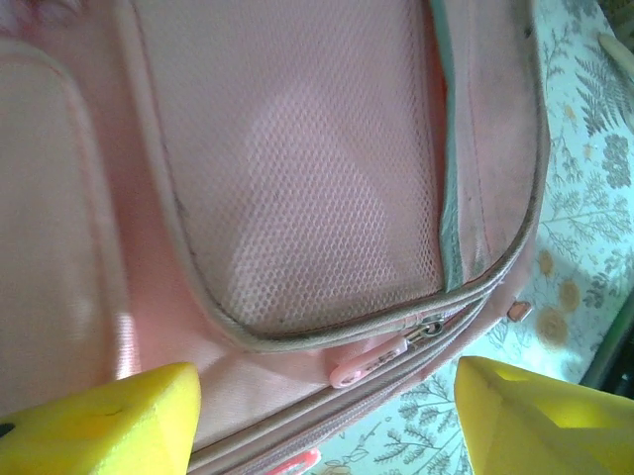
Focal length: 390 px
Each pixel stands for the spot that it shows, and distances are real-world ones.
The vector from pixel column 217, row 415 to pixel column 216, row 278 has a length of 45 mm.
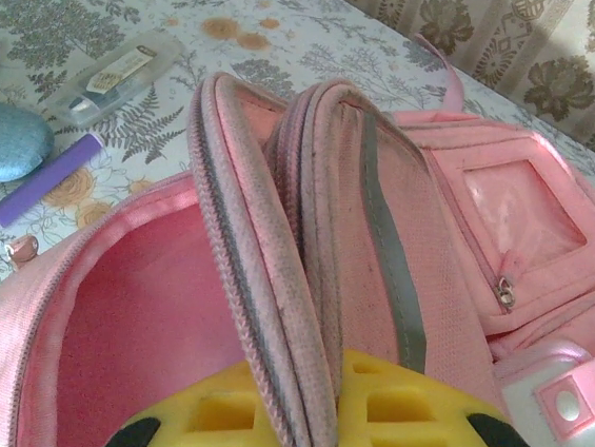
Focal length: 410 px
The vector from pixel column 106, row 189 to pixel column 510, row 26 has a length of 414 mm.
